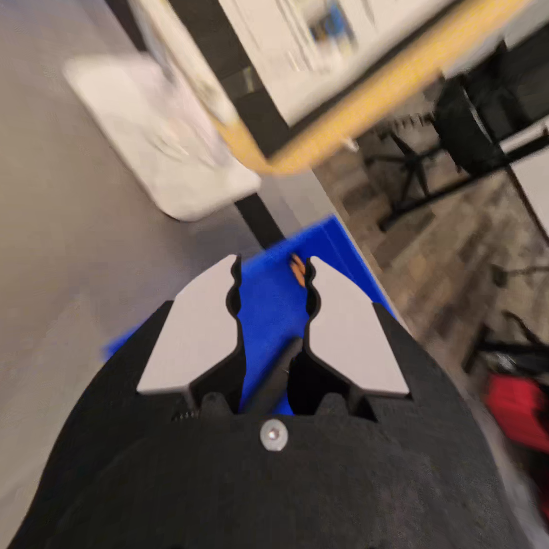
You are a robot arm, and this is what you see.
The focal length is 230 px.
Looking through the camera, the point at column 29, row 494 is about 206 mm away.
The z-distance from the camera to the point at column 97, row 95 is 294 mm.
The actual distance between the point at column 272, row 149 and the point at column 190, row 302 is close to 146 mm.
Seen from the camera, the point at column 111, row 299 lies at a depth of 262 mm.
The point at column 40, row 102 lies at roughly 268 mm from the camera.
